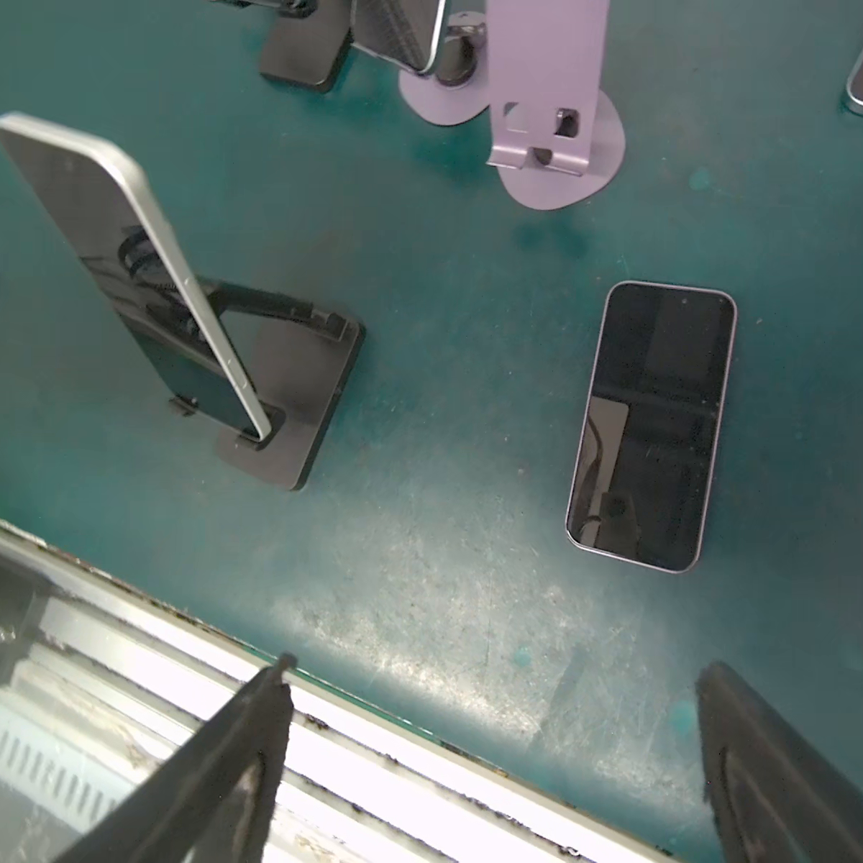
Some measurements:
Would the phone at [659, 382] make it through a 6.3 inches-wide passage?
yep

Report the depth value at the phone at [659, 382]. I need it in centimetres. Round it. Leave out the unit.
27

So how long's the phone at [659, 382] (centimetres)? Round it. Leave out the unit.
15

